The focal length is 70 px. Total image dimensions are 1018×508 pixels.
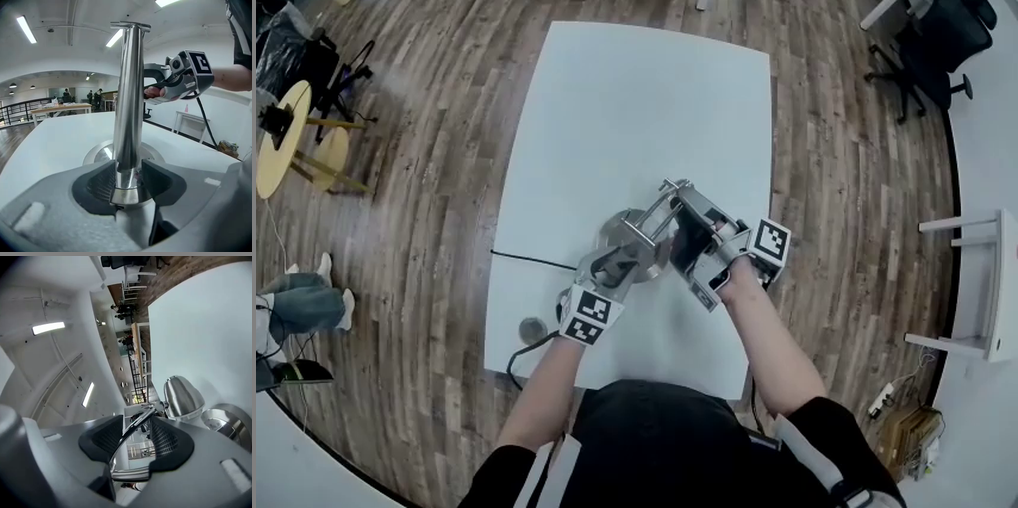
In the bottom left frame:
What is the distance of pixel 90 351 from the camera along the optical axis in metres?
3.554

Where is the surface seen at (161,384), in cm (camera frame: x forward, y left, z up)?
(46.1, -23.9, -1.9)

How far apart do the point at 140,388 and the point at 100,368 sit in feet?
9.519

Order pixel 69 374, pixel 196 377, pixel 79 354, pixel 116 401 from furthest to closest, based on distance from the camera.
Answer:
pixel 116 401 > pixel 79 354 > pixel 69 374 > pixel 196 377

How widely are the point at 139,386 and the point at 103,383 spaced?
250.3 centimetres

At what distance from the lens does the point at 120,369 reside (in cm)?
534.2

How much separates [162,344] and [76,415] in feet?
12.603

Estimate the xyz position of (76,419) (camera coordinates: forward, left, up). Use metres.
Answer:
(2.791, 2.177, -1.634)

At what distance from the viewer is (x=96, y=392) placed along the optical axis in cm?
515.3

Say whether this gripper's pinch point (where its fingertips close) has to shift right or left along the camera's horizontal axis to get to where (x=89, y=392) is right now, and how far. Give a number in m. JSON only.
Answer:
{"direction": "left", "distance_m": 1.492}

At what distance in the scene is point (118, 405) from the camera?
6077mm

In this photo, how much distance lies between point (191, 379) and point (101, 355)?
13.523ft

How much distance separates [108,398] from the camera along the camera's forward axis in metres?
5.749

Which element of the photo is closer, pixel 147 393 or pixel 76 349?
pixel 76 349

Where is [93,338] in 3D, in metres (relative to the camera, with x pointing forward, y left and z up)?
(3.138, 1.613, 2.068)

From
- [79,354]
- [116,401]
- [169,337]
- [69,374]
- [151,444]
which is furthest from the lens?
[116,401]

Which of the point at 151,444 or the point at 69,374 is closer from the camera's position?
the point at 69,374

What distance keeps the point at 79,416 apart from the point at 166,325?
408.5cm

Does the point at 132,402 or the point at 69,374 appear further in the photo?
the point at 132,402

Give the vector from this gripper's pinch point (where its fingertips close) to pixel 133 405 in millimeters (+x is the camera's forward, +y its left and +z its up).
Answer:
(5126, -486, -1691)

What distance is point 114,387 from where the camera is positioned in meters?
5.238

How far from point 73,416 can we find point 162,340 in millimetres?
3743

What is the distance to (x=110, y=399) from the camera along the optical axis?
5824 millimetres

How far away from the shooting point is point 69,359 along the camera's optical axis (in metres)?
2.731

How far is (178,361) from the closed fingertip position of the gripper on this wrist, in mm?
264

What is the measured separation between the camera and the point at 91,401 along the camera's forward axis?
14.048 ft

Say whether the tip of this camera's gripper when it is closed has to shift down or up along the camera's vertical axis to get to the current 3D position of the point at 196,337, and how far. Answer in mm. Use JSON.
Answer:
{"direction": "up", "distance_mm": 166}
